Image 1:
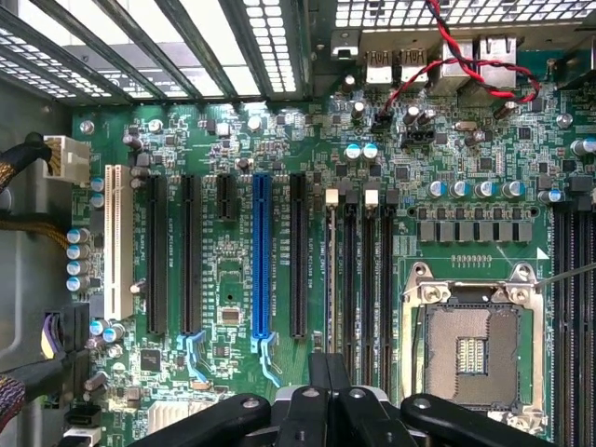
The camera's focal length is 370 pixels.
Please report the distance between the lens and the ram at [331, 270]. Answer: approximately 8.0 inches
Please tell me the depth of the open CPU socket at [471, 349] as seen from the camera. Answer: approximately 7.9 inches
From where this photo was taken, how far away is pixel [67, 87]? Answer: approximately 7.4 inches
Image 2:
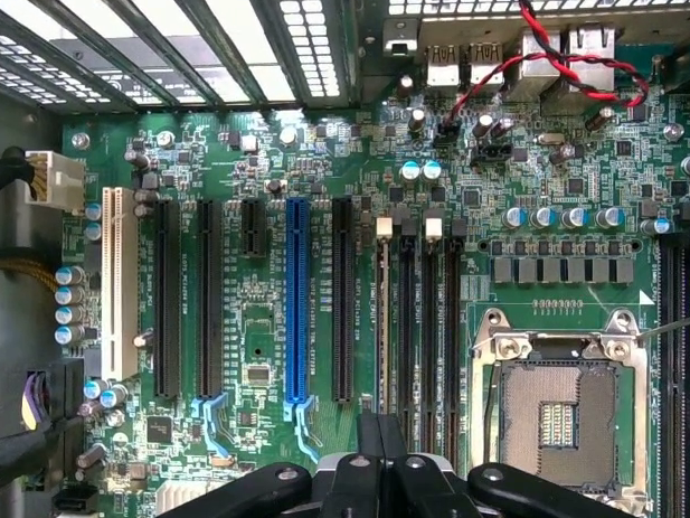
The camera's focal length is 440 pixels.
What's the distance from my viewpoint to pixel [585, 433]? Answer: approximately 7.6 inches
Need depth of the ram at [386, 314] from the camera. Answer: approximately 7.7 inches
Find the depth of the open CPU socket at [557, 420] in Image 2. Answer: approximately 7.6 inches
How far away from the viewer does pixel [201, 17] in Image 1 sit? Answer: approximately 5.1 inches
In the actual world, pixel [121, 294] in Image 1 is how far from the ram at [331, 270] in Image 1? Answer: approximately 4.6 inches
